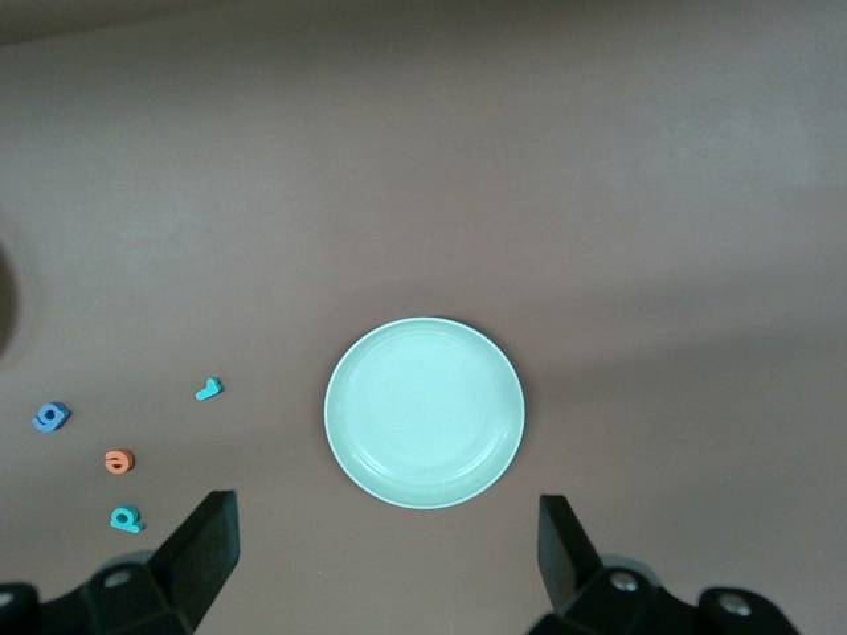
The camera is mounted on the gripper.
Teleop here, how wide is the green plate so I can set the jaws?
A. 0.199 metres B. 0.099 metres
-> A
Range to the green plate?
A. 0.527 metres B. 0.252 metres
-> A
